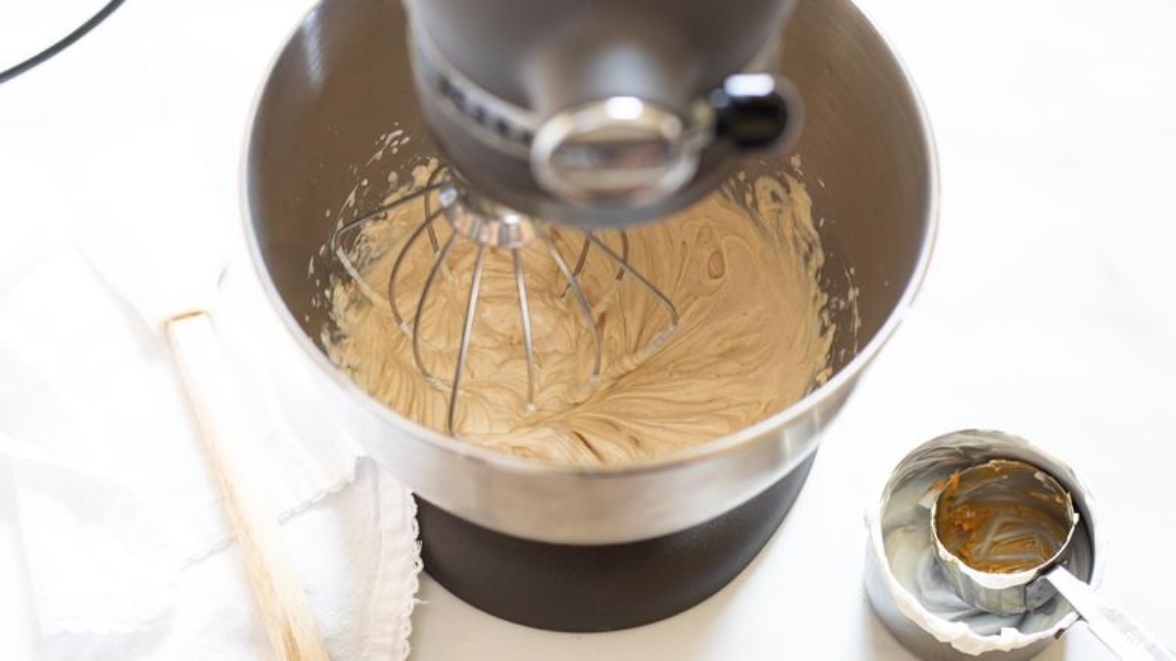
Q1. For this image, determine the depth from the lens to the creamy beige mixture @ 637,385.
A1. 68.5 centimetres or so.

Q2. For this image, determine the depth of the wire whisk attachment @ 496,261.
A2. 71.9 centimetres or so.

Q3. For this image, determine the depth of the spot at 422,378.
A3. 68.2 centimetres or so.

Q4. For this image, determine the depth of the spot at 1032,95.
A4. 75.9 centimetres or so.

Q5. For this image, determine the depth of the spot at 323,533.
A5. 65.9 centimetres or so.

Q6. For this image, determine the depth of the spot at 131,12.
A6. 77.2 centimetres or so.

